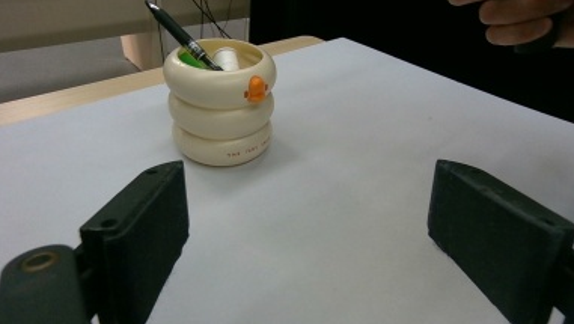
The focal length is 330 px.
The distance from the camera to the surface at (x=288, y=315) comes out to 22 cm.
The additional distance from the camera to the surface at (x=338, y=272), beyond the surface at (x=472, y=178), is 16 cm.
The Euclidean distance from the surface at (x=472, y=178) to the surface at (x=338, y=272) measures 18 cm.
